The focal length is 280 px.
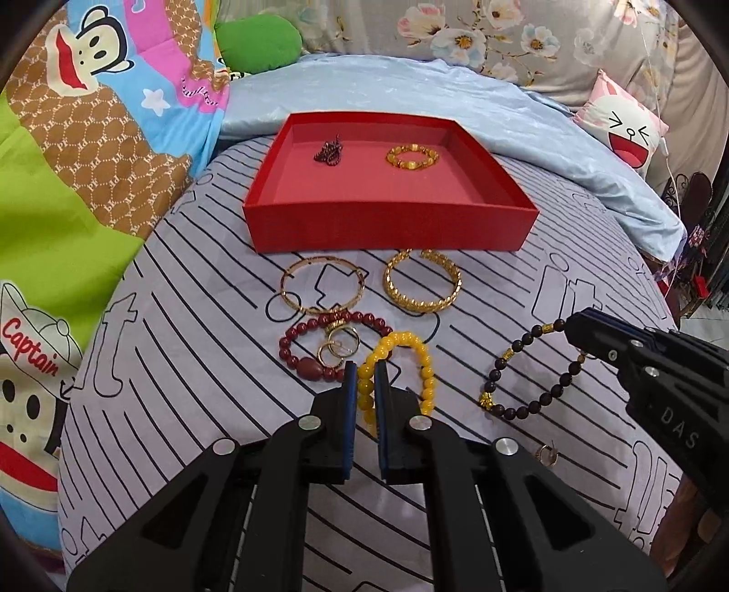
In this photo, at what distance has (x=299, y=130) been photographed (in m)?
0.34

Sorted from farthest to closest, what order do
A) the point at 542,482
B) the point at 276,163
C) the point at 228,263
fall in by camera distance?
the point at 276,163, the point at 228,263, the point at 542,482

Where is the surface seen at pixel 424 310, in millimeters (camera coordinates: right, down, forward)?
(43, 10, 195)

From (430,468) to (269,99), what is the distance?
55.6 cm

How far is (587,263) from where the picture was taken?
0.801 feet

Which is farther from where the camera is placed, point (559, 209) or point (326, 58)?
point (326, 58)

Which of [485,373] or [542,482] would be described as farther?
[485,373]

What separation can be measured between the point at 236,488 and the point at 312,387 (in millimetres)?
105

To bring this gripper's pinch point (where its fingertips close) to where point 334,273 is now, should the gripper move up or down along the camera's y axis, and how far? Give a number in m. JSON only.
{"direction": "up", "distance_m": 0.052}

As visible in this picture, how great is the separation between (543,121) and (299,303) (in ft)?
2.71

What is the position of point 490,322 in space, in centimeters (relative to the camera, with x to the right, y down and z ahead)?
(9.4, 2.0, 19.3)

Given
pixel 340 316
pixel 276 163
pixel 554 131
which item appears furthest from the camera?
pixel 554 131

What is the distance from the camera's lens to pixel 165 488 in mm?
44

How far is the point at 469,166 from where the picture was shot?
318 millimetres

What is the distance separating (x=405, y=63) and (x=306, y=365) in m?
1.06

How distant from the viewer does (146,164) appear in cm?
27.1

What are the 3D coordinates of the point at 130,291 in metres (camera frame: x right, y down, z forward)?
(-0.211, -0.004, 0.187)

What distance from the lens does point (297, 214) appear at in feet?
0.63

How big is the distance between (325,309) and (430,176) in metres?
0.22

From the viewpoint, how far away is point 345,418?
0.08 m

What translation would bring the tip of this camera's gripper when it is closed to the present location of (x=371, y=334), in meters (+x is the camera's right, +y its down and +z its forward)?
(0.005, -0.009, 0.054)

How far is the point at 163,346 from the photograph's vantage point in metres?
0.16

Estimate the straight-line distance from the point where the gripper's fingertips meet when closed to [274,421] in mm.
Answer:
67

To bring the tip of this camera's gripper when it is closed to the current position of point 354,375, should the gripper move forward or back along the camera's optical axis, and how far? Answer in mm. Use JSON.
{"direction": "back", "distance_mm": 21}

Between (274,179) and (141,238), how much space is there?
0.17 meters

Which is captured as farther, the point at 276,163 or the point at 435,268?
the point at 276,163

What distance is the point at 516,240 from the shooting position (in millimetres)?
227
